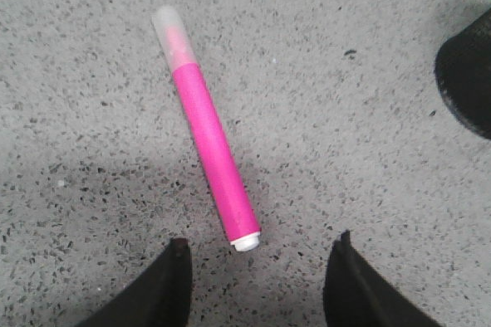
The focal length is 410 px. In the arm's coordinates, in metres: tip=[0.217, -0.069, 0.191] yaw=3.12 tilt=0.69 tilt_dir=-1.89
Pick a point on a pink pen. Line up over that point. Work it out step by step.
Pink pen: pixel (241, 225)
Where the gripper would land: (212, 272)
Gap right in the picture ≈ 0.010 m
Gap up in the picture ≈ 0.021 m
Picture right, in the arm's axes = (cos(yaw), sin(yaw)) = (cos(3.12), sin(3.12)) = (-1.000, 0.022)
Picture up, in the arm's axes = (-sin(yaw), cos(yaw)) = (-0.022, -1.000)
Move = gap right × picture right + gap up × picture up = 0.010 × (-1.000, 0.022) + 0.021 × (-0.022, -1.000) = (-0.010, -0.021) m
Goal = tip + move = (0.217, -0.069) + (-0.010, -0.021) = (0.207, -0.090) m
Distance to move = √((-0.010)² + (-0.021)²) = 0.023 m
Lined up before moving (within 0.02 m)? 0.023 ≥ 0.02, so no
